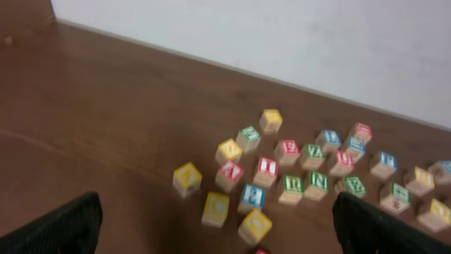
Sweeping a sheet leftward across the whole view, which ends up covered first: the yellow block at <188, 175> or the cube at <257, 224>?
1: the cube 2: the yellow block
1
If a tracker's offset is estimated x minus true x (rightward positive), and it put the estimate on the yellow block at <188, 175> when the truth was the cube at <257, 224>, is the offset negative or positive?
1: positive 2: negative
2
